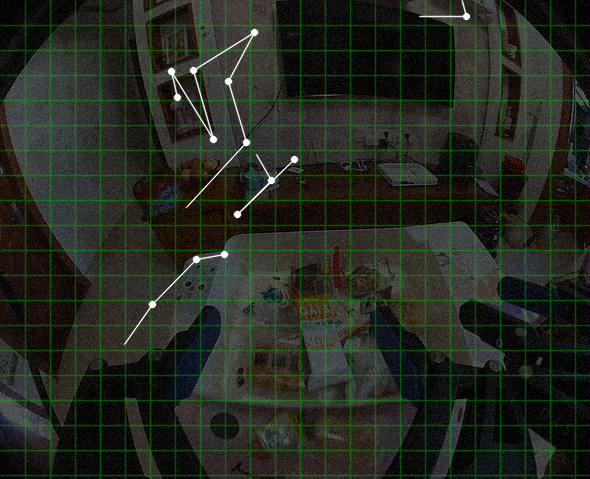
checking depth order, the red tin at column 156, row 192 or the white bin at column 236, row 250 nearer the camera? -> Comparing how far the red tin at column 156, row 192 and the white bin at column 236, row 250 are from the camera, the nearer is the white bin.
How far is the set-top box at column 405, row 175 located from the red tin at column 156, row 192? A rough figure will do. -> The Euclidean distance from the set-top box at column 405, row 175 to the red tin at column 156, row 192 measures 1313 millimetres.
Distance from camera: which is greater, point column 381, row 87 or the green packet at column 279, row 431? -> Comparing point column 381, row 87 with the green packet at column 279, row 431, the object at greater depth is point column 381, row 87.
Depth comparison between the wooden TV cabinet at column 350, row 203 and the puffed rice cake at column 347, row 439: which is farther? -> When the wooden TV cabinet at column 350, row 203 and the puffed rice cake at column 347, row 439 are compared by camera distance, the farther is the wooden TV cabinet.
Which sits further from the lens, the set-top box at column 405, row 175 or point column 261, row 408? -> Out of point column 261, row 408 and the set-top box at column 405, row 175, the one further from the camera is the set-top box at column 405, row 175.
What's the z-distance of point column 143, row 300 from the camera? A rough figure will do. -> The distance between the camera and point column 143, row 300 comes out to 1201 millimetres.
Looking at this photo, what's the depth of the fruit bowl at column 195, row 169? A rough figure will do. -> The fruit bowl at column 195, row 169 sits 1046 millimetres from the camera.
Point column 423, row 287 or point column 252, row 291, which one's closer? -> The nearer to the camera, of point column 252, row 291 and point column 423, row 287, is point column 423, row 287.
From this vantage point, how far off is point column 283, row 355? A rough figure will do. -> Measured from the camera, point column 283, row 355 is 254 millimetres away.
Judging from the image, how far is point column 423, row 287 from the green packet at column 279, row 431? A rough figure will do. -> The straight-line distance between point column 423, row 287 and the green packet at column 279, row 431 is 264 millimetres.
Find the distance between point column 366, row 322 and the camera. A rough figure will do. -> Seen from the camera, point column 366, row 322 lies at a depth of 284 millimetres.
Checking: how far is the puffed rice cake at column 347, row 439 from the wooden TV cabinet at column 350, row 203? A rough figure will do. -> The 3D distance between the puffed rice cake at column 347, row 439 and the wooden TV cabinet at column 350, row 203 comes to 1092 millimetres.
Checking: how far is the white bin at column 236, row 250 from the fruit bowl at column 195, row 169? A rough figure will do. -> The vector from the white bin at column 236, row 250 to the fruit bowl at column 195, row 169 has a length of 904 millimetres.
